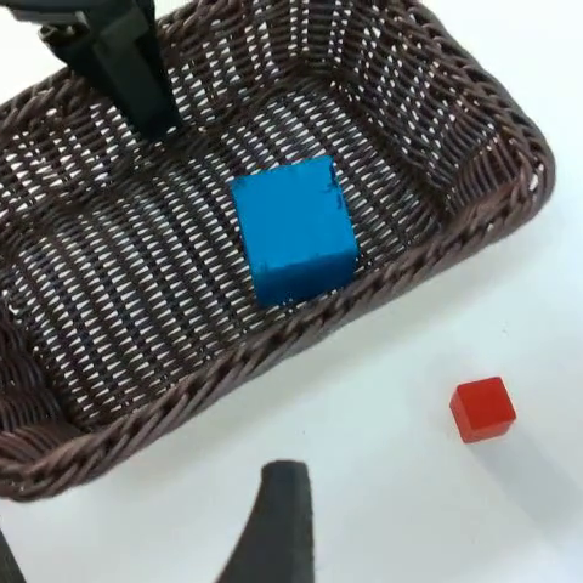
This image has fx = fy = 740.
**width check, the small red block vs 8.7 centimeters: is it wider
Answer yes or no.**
No

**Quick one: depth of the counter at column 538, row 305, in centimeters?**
51.1 centimeters

